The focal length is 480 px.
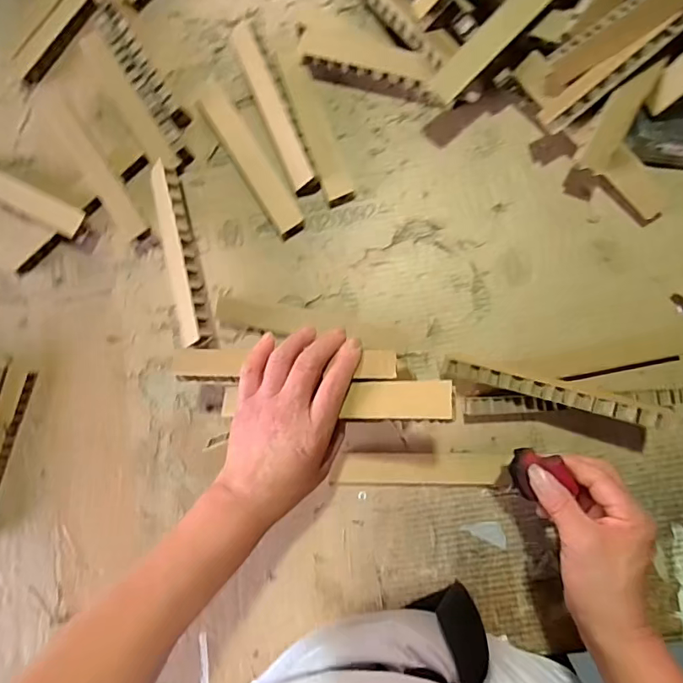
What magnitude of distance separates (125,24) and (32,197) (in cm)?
22.7

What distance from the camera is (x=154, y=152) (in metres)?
0.538

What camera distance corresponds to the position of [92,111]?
0.570m

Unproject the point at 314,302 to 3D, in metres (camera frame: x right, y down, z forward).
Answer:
(-0.029, -0.042, 0.521)

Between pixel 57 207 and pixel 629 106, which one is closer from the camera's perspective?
pixel 629 106

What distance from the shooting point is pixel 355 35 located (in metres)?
0.538

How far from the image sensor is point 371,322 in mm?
511

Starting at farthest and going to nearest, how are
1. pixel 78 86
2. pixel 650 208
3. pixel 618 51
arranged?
pixel 78 86 > pixel 650 208 > pixel 618 51

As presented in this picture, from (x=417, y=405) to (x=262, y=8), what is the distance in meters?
0.516

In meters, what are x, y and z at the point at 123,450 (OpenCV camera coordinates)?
(-0.236, 0.118, 0.524)

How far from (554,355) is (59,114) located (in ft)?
2.047

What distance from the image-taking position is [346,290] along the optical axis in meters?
0.520

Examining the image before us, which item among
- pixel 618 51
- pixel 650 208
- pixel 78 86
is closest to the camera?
pixel 618 51

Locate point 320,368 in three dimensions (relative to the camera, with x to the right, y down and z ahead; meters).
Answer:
(-0.017, 0.021, 0.384)

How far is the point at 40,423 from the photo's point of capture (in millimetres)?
542

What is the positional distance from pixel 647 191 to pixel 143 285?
0.544 meters

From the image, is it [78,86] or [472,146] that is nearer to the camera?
[472,146]

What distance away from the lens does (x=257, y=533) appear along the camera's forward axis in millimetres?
366

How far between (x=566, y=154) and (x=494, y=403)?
27.7 cm

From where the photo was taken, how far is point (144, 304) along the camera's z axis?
0.543 metres

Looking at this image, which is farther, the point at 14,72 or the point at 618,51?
the point at 14,72

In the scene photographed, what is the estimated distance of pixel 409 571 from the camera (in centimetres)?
48.6

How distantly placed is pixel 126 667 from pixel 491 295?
1.427 feet
